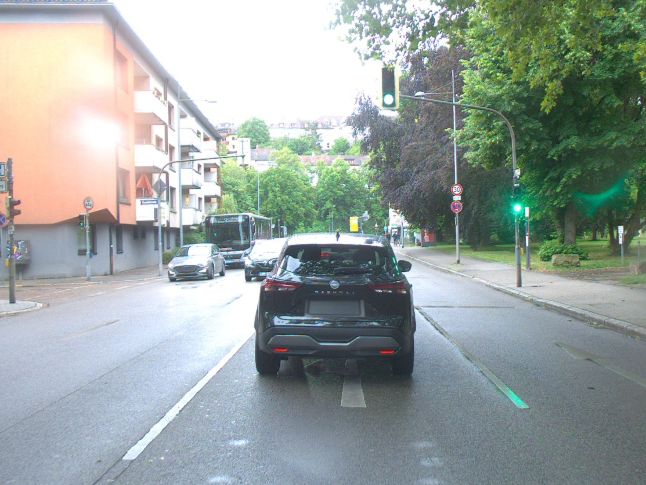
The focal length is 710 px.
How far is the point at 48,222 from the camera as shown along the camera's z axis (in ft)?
108

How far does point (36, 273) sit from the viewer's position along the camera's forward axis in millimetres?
33221

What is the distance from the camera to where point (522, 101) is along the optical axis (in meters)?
31.5

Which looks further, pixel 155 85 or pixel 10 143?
pixel 155 85

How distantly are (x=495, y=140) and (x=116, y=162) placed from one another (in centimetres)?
1788

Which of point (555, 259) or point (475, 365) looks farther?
point (555, 259)

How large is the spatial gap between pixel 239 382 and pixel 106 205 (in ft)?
88.7

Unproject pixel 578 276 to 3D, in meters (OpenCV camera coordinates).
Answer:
(9.08, 1.15, 24.82)

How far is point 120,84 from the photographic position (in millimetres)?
36490

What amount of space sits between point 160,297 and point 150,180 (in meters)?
23.3

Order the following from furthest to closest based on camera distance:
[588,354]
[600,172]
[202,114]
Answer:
[202,114] → [600,172] → [588,354]

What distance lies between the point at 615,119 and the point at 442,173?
14483 mm

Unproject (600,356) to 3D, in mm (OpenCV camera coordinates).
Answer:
(3729, 1466, 9379)

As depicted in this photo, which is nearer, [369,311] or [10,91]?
[369,311]

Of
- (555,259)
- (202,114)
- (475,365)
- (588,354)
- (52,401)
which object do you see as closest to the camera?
(52,401)

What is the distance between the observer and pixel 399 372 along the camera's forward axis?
744cm

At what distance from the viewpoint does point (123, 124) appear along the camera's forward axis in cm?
3751

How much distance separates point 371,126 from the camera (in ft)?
205

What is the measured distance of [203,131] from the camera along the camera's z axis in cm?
6460

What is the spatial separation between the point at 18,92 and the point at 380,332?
30224 mm

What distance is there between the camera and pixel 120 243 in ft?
123

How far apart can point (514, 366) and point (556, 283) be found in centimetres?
1464

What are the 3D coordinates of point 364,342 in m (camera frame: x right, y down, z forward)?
(0.44, 0.99, 7.37)
